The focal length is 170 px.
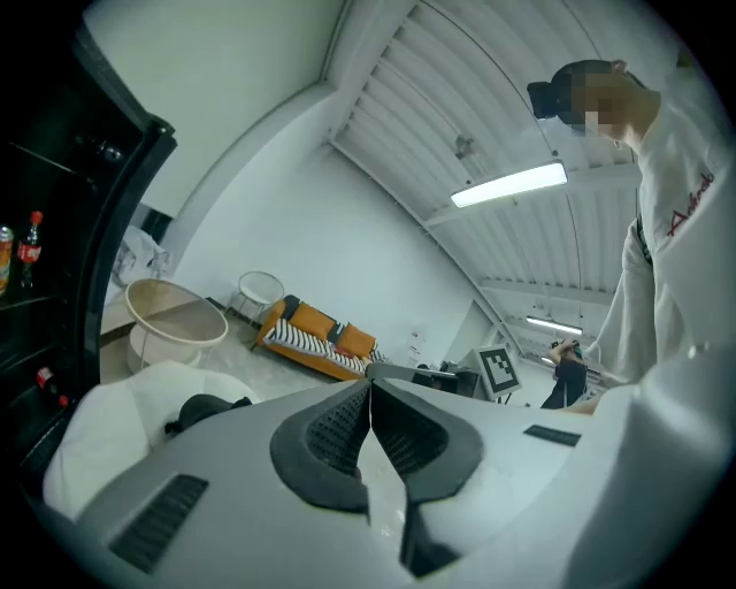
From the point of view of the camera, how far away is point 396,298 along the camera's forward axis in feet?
9.209

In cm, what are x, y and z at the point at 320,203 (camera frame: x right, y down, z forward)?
(-68.7, -125.0, 220.4)

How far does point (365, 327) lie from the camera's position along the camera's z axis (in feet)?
8.681

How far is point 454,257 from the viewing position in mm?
3020

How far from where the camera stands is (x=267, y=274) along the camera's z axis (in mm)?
2023

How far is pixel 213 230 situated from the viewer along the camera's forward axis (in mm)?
1111

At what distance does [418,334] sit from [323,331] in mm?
1603

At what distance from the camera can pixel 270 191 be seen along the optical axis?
171.2 centimetres

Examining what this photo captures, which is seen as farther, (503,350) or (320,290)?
(320,290)

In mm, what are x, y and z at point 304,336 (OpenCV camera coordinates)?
(-725, 479, 1822)

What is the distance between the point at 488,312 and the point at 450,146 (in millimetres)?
3898

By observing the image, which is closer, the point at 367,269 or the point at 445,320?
the point at 367,269

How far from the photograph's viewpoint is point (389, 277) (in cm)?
272.5

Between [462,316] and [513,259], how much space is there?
1636mm

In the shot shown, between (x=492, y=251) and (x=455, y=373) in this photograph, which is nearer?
(x=455, y=373)

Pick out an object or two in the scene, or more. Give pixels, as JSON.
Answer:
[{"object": "seat", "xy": [121, 403]}, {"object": "backpack", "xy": [205, 411]}]

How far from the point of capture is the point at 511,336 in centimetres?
447.9

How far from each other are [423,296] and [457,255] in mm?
1017
